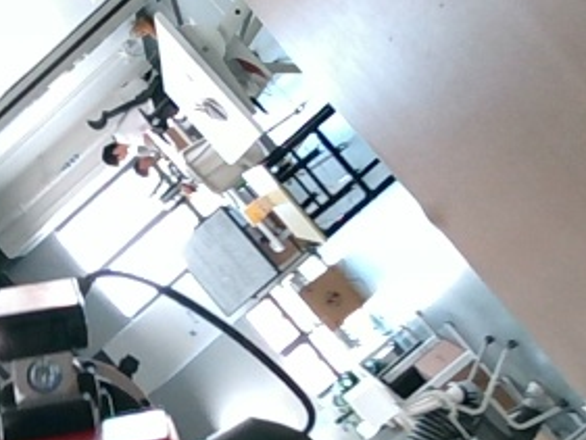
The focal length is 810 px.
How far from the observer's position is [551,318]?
137.5 cm

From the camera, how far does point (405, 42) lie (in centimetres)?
104.3

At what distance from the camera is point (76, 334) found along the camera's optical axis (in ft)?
0.74

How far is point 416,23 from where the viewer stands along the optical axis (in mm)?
971

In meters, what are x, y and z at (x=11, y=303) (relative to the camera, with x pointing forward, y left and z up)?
(0.240, 0.087, -0.026)

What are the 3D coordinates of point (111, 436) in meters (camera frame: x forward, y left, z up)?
(0.172, 0.040, -0.048)

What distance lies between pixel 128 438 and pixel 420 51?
0.92 m

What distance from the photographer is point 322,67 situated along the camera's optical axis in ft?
4.72

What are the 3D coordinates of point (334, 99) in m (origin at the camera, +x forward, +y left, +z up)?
(1.522, -0.069, 0.215)

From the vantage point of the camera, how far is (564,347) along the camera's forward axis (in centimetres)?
145.3

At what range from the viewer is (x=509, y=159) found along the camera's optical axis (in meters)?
1.04

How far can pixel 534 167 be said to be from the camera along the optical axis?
993 mm

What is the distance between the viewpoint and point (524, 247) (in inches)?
48.40

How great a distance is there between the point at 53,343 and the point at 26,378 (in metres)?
0.01
